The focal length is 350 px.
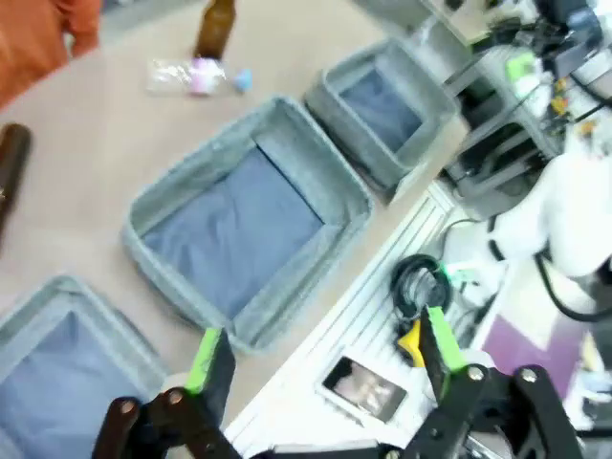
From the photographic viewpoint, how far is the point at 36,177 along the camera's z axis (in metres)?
0.380

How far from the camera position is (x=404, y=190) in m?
0.605

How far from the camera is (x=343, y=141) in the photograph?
0.576 m

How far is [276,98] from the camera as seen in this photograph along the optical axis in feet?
1.444

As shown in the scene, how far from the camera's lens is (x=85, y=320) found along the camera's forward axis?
362 mm

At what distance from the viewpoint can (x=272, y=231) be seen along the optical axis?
0.504 meters

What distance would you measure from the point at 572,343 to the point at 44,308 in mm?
1329

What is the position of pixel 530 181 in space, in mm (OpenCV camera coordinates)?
(1330, -321, 1753)

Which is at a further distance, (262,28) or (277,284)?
(262,28)

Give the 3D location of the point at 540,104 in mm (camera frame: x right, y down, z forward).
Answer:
(1150, -642, 1347)

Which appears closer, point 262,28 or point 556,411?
point 556,411

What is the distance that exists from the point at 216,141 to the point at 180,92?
196 mm

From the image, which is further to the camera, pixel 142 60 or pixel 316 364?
pixel 316 364

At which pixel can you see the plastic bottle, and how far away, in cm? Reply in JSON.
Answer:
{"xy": [195, 76], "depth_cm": 48.3}

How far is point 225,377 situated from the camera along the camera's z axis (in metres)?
0.127

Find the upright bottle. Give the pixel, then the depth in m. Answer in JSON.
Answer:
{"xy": [215, 27], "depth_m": 0.452}

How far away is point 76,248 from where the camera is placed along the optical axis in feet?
1.267

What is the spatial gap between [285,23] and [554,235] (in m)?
0.689

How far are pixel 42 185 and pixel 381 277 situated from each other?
2.158 ft
